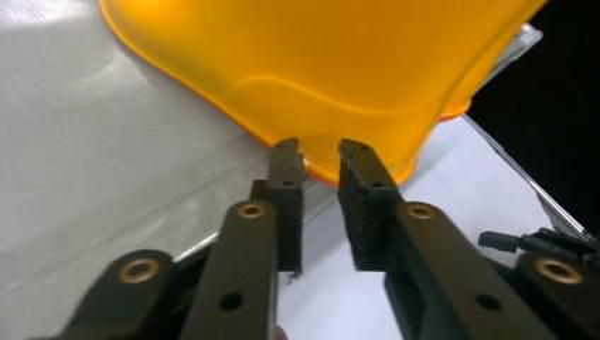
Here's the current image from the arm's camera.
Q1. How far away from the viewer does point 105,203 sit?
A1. 11.4 in

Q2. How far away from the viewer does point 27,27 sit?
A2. 13.4 in

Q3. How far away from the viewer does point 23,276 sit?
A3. 9.9 in

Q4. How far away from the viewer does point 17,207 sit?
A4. 10.6 in

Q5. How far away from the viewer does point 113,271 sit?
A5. 2.4 in

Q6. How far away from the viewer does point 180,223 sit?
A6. 11.8 in

